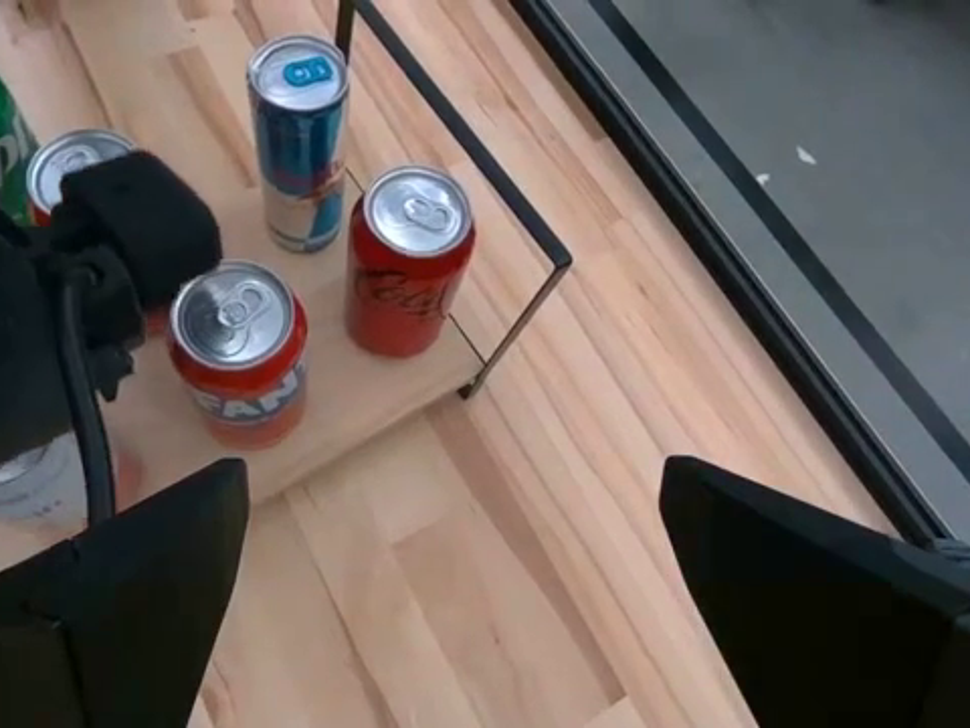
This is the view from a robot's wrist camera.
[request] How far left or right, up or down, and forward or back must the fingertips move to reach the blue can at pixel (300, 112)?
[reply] Left: 0.063 m, up: 0.060 m, forward: 0.263 m
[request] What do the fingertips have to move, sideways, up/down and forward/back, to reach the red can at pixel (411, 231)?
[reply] Left: 0.007 m, up: 0.004 m, forward: 0.230 m
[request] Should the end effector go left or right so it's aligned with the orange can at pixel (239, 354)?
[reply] Left
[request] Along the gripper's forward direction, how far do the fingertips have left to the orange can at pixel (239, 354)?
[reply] About 0.178 m
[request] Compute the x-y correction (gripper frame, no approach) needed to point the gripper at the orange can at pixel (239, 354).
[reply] Left: 0.083 m, down: 0.041 m
